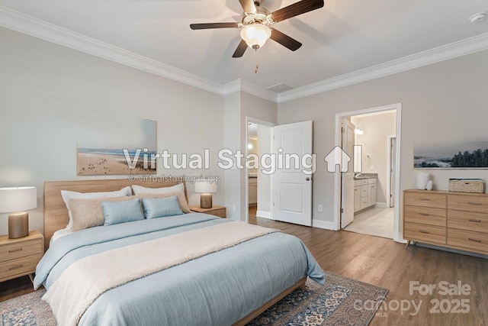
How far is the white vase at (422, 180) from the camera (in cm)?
334.0
